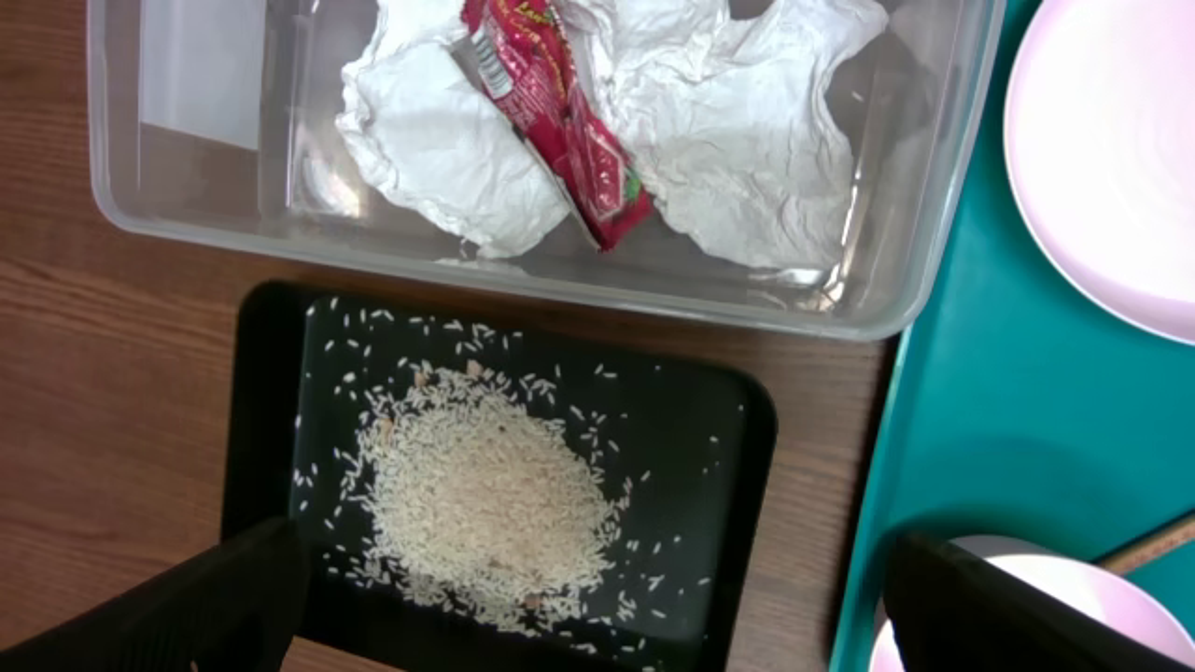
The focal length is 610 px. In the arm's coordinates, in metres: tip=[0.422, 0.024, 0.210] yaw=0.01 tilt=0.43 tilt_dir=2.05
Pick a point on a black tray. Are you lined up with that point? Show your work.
Black tray: pixel (686, 402)
Spot straight below the gripper: (681, 374)
Offset right in the image ≈ 0.002 m
Offset up in the image ≈ -0.014 m
Image right, in the arm's axes = (cos(yaw), sin(yaw)) = (cos(0.01), sin(0.01)) = (1.000, 0.010)
Image up, in the arm's axes = (-sin(yaw), cos(yaw)) = (-0.010, 1.000)
Move = offset right × image right + offset up × image up = 0.002 × (1.000, 0.010) + (-0.014) × (-0.010, 1.000) = (0.002, -0.014) m
Goal = tip + move = (0.422, 0.024) + (0.002, -0.014) = (0.424, 0.010) m
Distance to move = √(0.002² + (-0.014)²) = 0.014 m
Lined up (within 0.02 m)? 0.014 < 0.02, so yes
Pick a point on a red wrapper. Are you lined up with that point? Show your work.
Red wrapper: pixel (525, 56)
Spot straight below the gripper: (681, 374)
Offset right in the image ≈ -0.071 m
Offset up in the image ≈ 0.144 m
Image right, in the arm's axes = (cos(yaw), sin(yaw)) = (cos(0.01), sin(0.01)) = (1.000, 0.010)
Image up, in the arm's axes = (-sin(yaw), cos(yaw)) = (-0.010, 1.000)
Move = offset right × image right + offset up × image up = -0.071 × (1.000, 0.010) + 0.144 × (-0.010, 1.000) = (-0.072, 0.143) m
Goal = tip + move = (0.422, 0.024) + (-0.072, 0.143) = (0.350, 0.167) m
Distance to move = √((-0.072)² + 0.143²) = 0.160 m
Lined up (within 0.02 m)? 0.160 ≥ 0.02, so no
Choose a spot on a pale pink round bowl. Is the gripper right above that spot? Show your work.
Pale pink round bowl: pixel (1102, 86)
Spot straight below the gripper: (681, 374)
Offset right in the image ≈ 0.169 m
Offset up in the image ≈ 0.127 m
Image right, in the arm's axes = (cos(yaw), sin(yaw)) = (cos(0.01), sin(0.01)) = (1.000, 0.010)
Image up, in the arm's axes = (-sin(yaw), cos(yaw)) = (-0.010, 1.000)
Move = offset right × image right + offset up × image up = 0.169 × (1.000, 0.010) + 0.127 × (-0.010, 1.000) = (0.168, 0.129) m
Goal = tip + move = (0.422, 0.024) + (0.168, 0.129) = (0.590, 0.153) m
Distance to move = √(0.168² + 0.129²) = 0.212 m
Lined up (within 0.02 m)? 0.212 ≥ 0.02, so no
